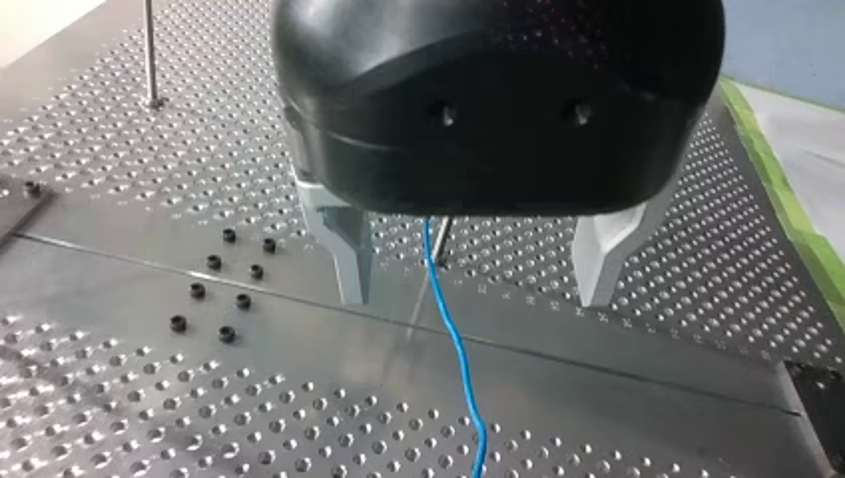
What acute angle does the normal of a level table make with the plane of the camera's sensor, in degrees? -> 39 degrees
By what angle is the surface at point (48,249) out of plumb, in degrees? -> 90 degrees
